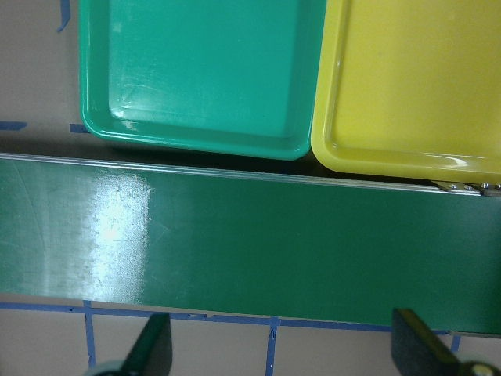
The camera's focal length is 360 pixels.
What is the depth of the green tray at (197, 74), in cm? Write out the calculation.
Actual size: about 24.4 cm
Edges: (81, 79), (315, 79)
Size in the image = 315 - 81 = 234 px
Depth = focal length * actual size / size in the image = 360 * 24.4 / 234 = 37.5 cm
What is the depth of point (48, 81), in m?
0.403
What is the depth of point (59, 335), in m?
0.491
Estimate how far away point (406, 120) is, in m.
0.397
